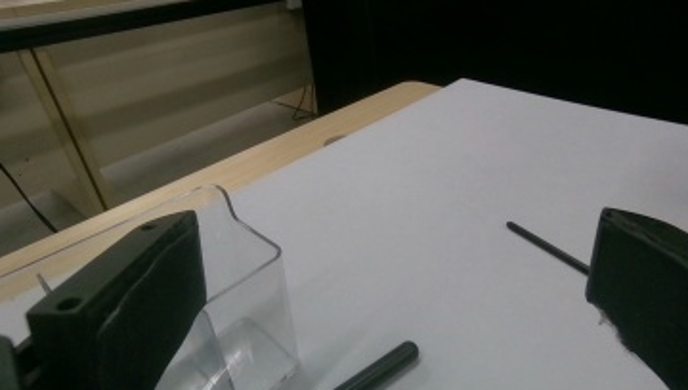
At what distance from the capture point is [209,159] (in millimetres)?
1788

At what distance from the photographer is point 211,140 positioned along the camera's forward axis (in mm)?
1867

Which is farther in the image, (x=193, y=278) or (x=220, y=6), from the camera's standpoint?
(x=220, y=6)

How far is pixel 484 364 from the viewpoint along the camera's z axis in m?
0.232

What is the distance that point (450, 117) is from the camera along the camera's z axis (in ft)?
1.714

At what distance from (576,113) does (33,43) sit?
0.954 meters

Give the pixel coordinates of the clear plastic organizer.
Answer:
[226,322]

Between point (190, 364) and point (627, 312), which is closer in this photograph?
point (627, 312)

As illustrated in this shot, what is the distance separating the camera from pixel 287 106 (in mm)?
2170

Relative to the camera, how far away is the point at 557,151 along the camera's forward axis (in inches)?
17.04

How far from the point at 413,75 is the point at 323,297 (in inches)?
48.68

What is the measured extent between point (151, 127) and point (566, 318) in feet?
4.862

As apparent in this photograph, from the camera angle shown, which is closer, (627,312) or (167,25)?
(627,312)

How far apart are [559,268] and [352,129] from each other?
1.090ft

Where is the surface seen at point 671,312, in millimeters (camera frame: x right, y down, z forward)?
(51, 18, 63)

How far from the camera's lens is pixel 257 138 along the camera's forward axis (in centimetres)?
195.2

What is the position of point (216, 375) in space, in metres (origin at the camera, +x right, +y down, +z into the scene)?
(-0.057, 0.082, 0.187)

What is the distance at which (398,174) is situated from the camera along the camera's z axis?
1.355 feet

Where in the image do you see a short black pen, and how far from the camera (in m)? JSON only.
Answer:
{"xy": [356, 383], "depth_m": 0.218}
